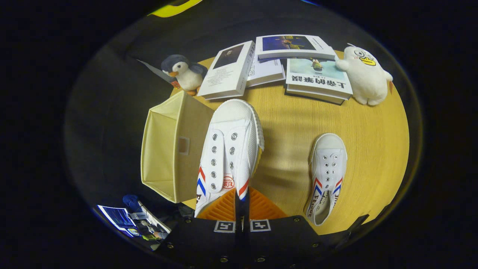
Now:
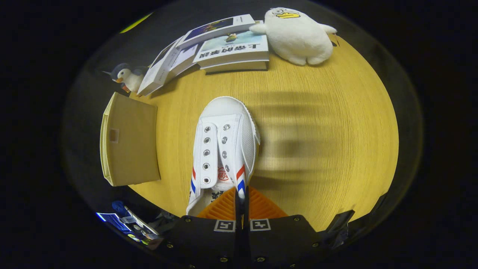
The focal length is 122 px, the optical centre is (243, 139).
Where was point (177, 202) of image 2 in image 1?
hidden
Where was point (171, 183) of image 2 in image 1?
hidden
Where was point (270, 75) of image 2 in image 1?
[342, 110]
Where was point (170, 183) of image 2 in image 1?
hidden
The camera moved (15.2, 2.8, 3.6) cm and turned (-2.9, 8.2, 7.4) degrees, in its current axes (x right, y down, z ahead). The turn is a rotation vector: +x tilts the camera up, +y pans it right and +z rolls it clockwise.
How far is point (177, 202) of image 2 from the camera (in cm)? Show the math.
Match in image 1: hidden, so can't triangulate
Estimated depth ≈ 28.1 cm
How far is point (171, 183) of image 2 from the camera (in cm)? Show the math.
Match in image 1: hidden, so can't triangulate
Estimated depth ≈ 28.5 cm
